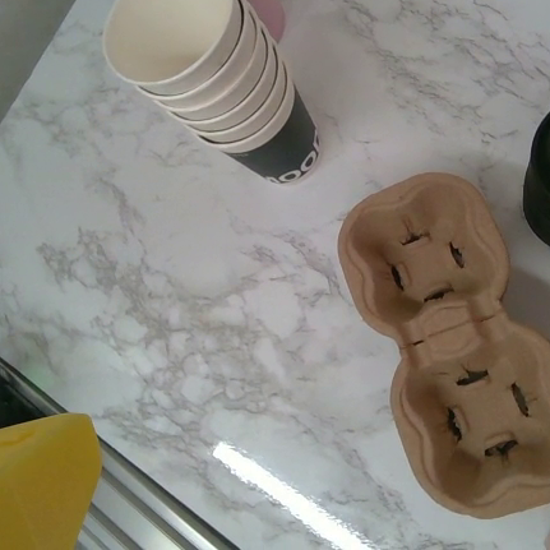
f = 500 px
### From the wrist camera, does the brown pulp cup carrier show up left or right of the gripper?
right

### How far to go forward till I'm level with the brown pulp cup carrier, in millimeters?
186

